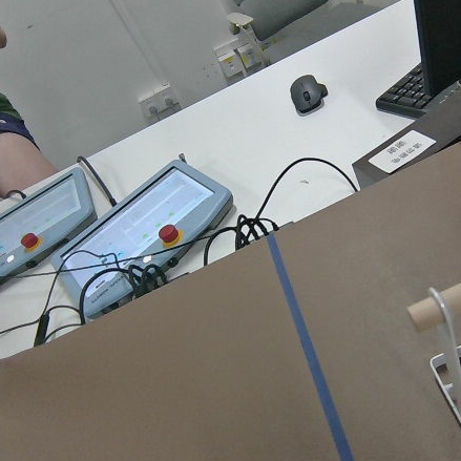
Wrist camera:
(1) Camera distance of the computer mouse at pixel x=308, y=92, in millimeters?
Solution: 941 millimeters
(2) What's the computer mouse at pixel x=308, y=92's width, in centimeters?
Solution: 6.8 centimeters
